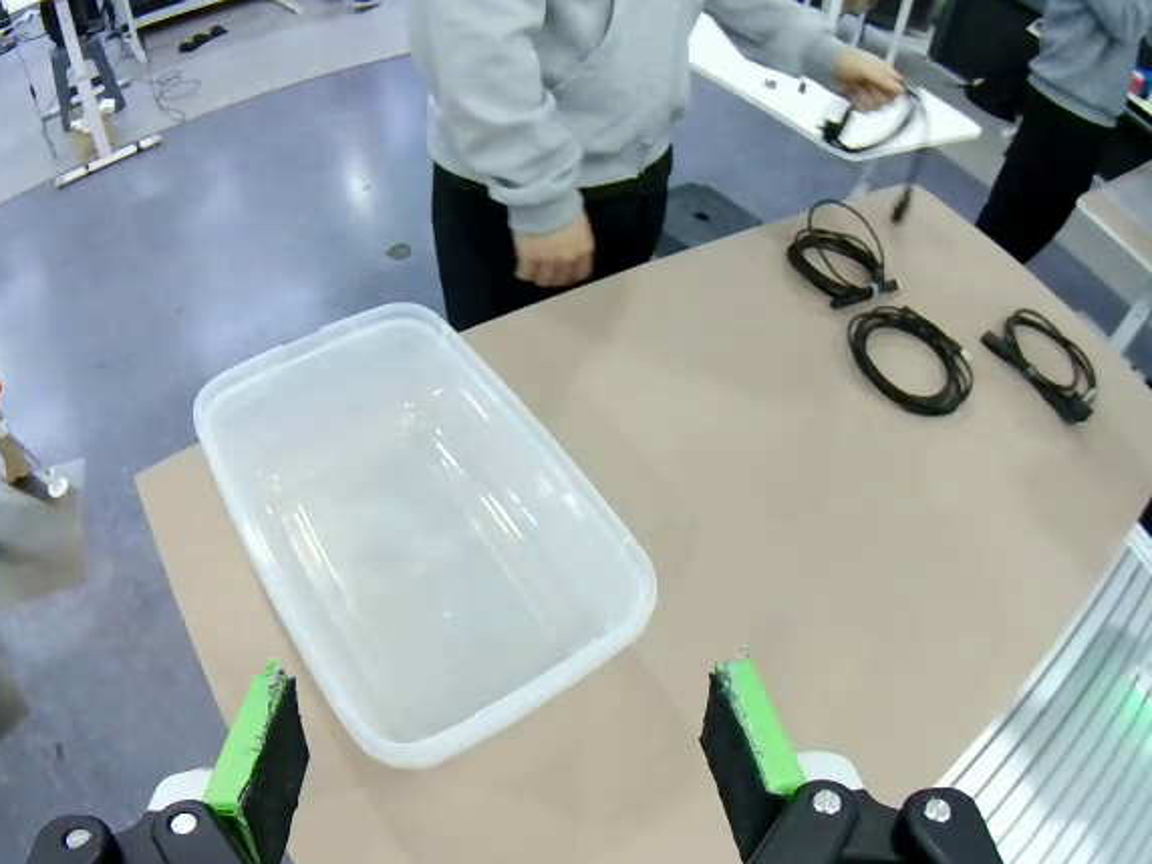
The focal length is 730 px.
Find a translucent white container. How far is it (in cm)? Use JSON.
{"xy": [452, 577], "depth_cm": 56.3}
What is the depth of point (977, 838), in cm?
7.8
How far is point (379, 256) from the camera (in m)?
2.165
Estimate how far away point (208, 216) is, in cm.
230.0
